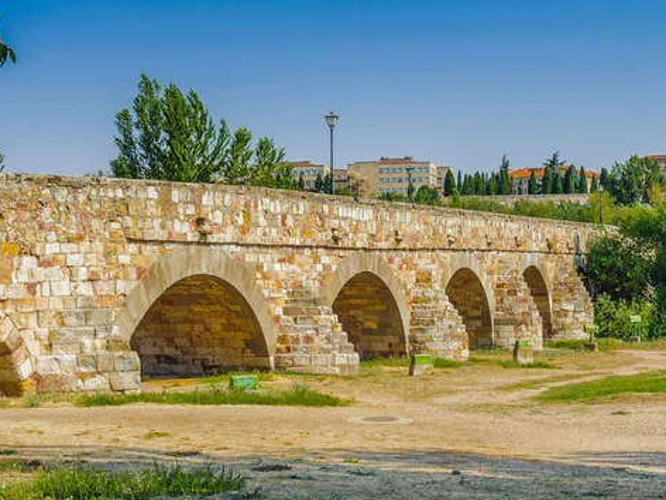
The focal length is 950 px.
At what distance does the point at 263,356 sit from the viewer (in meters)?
17.2

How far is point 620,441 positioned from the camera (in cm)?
1025

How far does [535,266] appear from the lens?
3145 cm

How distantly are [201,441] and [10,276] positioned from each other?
15.1 ft

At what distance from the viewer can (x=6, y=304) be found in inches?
496

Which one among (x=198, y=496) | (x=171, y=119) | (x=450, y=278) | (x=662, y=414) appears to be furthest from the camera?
(x=171, y=119)

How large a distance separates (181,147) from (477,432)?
36.4 m

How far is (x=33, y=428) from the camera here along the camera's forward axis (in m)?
9.83

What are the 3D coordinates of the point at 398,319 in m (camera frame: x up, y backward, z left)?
(-1.64, -22.33, -1.54)

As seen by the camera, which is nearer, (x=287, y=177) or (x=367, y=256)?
(x=367, y=256)

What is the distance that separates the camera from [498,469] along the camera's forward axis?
8035mm

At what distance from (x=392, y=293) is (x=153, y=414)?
36.5 ft

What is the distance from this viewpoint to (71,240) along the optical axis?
13554 mm

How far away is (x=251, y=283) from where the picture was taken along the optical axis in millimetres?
16888

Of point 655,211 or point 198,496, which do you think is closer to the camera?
point 198,496

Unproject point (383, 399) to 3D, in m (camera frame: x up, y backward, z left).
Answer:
(-2.34, -14.98, -0.79)

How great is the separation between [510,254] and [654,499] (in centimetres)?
2292

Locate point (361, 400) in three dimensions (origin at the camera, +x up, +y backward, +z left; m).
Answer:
(-2.29, -14.53, -0.44)

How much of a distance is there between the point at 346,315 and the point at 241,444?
13671 millimetres

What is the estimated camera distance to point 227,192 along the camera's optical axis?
1639 cm

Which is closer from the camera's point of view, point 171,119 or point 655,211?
point 655,211

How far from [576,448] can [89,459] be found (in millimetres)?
4847

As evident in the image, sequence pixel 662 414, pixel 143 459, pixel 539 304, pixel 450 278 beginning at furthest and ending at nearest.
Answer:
pixel 539 304, pixel 450 278, pixel 662 414, pixel 143 459
